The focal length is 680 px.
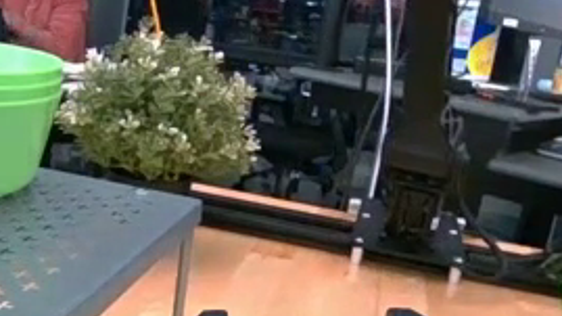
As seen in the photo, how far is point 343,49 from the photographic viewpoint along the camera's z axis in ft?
4.923

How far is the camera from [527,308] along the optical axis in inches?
26.32

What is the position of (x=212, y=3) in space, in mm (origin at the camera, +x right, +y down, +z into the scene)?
(-332, -723, 3267)

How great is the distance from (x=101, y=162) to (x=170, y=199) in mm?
323

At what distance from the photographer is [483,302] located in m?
0.670

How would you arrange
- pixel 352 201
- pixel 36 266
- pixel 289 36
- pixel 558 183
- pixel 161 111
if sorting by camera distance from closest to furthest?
pixel 36 266
pixel 161 111
pixel 352 201
pixel 558 183
pixel 289 36

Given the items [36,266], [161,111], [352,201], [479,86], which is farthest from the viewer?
[479,86]

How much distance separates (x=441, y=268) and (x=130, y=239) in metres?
0.519

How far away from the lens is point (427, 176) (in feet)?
2.370

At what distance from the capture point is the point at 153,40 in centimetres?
64.0

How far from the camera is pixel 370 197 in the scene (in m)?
0.801

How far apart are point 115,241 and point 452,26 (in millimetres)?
451

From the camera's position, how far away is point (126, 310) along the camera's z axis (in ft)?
1.799

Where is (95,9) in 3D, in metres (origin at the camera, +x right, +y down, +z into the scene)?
(-0.723, -0.570, 2.639)

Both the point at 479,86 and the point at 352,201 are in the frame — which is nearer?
the point at 352,201

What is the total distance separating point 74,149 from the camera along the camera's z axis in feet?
2.221

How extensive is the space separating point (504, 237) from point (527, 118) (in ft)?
0.645

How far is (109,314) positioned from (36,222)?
0.278m

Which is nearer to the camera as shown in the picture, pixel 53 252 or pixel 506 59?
pixel 53 252

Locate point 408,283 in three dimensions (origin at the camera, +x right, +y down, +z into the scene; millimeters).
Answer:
(129, 128, 689)

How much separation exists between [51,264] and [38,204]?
0.221 feet

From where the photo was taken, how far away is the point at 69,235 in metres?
0.271

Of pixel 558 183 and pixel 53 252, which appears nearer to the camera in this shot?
pixel 53 252
